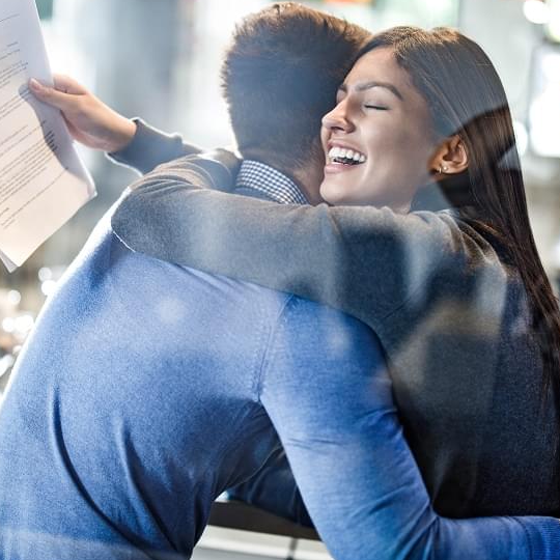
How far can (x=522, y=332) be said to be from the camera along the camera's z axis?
893 millimetres

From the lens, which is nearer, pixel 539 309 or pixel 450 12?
pixel 539 309

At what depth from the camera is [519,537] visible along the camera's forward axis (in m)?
0.84

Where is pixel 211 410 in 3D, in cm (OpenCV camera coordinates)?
(-7, 14, 86)

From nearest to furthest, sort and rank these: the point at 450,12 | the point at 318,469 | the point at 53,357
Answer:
the point at 318,469 → the point at 53,357 → the point at 450,12

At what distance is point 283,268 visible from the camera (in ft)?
2.61

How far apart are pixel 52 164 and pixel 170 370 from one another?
0.37 meters

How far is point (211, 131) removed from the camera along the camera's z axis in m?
1.16

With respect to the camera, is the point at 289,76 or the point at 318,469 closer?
the point at 318,469

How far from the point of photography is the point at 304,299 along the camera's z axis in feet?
2.65

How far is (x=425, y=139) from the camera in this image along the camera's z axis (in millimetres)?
857

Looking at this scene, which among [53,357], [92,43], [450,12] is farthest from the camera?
[92,43]

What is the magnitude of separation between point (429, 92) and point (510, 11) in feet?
2.11

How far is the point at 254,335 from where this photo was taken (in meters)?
0.82

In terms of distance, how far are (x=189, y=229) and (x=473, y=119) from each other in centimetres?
32

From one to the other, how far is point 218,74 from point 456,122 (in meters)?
0.36

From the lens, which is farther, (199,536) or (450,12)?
(450,12)

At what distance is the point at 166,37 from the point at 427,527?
158 centimetres

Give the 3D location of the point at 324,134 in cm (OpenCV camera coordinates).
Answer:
(5, -16, 92)

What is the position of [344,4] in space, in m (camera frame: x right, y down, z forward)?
(0.09, -0.39, 1.17)

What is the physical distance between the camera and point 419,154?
0.86 metres

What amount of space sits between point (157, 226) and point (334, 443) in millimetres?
289

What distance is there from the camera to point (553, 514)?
901mm
